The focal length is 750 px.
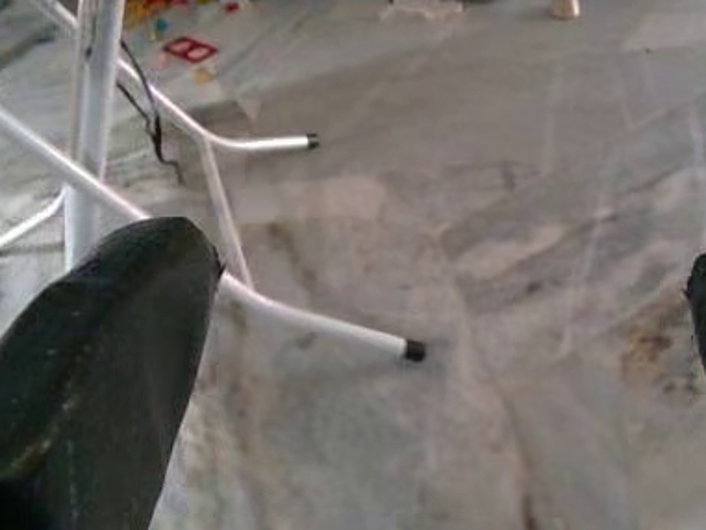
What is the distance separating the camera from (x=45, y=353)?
0.07m

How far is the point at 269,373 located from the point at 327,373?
8.1cm

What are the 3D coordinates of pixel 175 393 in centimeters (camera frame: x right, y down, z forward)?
(-2.1, 1.5, 9.0)

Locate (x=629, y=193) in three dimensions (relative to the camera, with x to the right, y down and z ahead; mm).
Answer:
(443, -114, 1169)

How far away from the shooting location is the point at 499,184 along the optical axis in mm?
1233

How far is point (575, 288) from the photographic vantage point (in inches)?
41.36

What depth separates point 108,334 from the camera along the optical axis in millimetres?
70

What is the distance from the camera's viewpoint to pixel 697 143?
4.029ft

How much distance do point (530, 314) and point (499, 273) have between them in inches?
3.52

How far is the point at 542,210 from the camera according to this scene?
1174 mm

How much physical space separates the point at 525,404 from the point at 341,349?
264mm

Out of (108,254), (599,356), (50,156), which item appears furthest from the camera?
(599,356)

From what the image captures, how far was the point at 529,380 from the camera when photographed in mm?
960

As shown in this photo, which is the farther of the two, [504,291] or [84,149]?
[504,291]

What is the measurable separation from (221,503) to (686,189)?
2.730 feet

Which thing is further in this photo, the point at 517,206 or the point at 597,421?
the point at 517,206

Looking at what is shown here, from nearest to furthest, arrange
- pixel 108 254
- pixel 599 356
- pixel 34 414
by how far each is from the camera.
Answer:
pixel 34 414 < pixel 108 254 < pixel 599 356

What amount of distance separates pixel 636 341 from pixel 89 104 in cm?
72.1

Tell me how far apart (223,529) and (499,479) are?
12.97 inches

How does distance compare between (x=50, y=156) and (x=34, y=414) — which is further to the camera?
(x=50, y=156)

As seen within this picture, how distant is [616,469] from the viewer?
0.86 metres

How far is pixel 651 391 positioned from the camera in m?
0.92

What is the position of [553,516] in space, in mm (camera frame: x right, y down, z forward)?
(227, 283, 840)
